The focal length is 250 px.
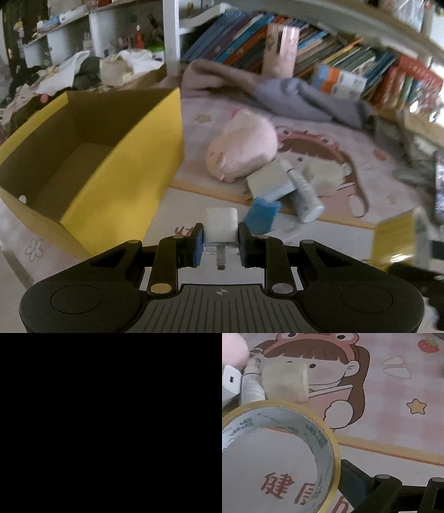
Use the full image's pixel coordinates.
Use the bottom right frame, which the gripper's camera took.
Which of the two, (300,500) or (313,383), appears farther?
(313,383)

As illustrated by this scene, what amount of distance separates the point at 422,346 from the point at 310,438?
0.314 meters

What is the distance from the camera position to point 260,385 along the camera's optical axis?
0.297 meters

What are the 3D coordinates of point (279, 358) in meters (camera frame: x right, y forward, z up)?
(-0.081, 0.379, 0.100)

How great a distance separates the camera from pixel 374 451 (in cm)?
26.6

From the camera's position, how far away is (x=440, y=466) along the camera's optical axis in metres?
0.249

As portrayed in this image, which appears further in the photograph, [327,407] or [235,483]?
[327,407]

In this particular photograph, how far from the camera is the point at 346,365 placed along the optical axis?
1.182ft

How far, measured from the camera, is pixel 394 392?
320 mm

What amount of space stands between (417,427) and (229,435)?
0.716ft

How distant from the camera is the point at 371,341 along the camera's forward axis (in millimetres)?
397

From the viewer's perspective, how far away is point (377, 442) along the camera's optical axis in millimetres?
274

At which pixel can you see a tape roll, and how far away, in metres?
[268,469], 0.256 metres

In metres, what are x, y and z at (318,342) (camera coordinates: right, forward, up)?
(-0.020, 0.402, 0.131)

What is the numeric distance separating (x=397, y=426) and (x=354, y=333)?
203mm

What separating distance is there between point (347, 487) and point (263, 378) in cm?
21.1

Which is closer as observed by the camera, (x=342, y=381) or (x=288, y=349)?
(x=342, y=381)

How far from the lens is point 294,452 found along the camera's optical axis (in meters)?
0.269
